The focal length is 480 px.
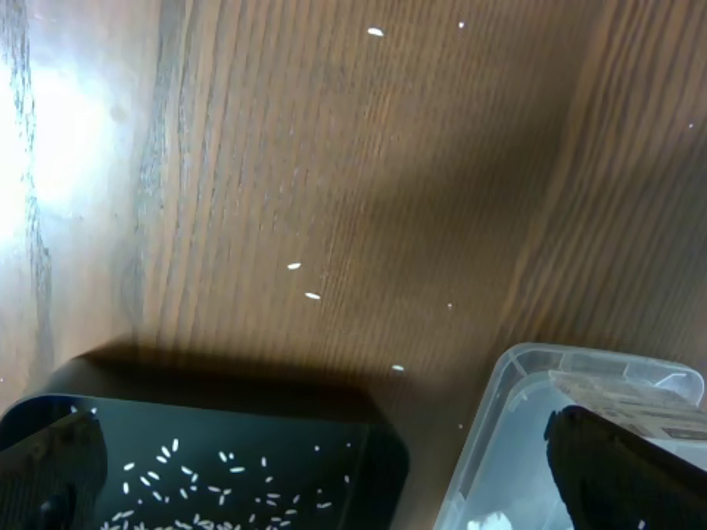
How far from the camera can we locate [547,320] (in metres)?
0.279

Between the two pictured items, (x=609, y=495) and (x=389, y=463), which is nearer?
(x=609, y=495)

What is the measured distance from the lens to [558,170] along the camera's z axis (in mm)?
251

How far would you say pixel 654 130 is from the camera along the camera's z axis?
25.5 cm

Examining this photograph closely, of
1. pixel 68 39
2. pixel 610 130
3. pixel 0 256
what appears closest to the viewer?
pixel 68 39

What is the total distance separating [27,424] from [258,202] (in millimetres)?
146

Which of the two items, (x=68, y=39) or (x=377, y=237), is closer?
(x=68, y=39)

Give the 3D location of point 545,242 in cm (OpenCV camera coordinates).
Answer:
(10.2, -1.2, 26.3)

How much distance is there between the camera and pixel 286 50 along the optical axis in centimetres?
20.6

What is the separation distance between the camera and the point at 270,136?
21.6 cm

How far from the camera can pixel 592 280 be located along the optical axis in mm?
277

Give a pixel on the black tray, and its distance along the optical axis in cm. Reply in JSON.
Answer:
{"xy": [217, 442], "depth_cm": 25.9}

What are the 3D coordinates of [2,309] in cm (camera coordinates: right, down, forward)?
(-16.7, 2.1, 21.6)

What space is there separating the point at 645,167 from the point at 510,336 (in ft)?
0.375

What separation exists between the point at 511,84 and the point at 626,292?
0.141m

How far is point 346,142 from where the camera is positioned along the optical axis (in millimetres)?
224

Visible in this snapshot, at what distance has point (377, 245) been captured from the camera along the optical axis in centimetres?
24.4

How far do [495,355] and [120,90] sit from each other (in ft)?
0.774
